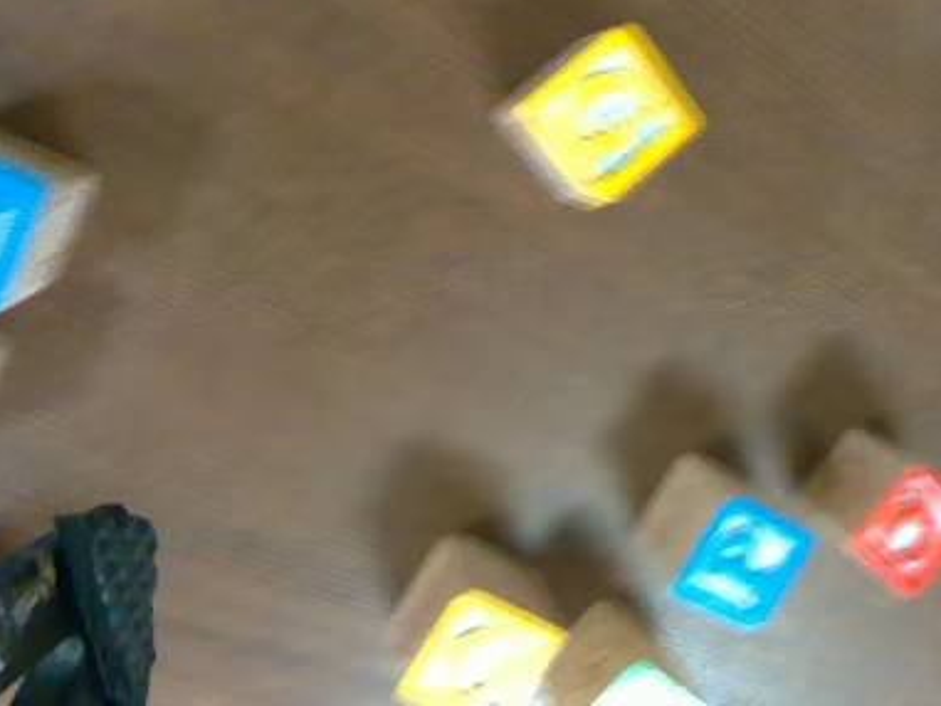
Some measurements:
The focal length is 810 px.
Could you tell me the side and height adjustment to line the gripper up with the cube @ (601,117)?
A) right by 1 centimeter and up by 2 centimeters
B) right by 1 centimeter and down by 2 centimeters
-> A)
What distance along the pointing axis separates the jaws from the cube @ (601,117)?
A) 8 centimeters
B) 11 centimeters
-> B)
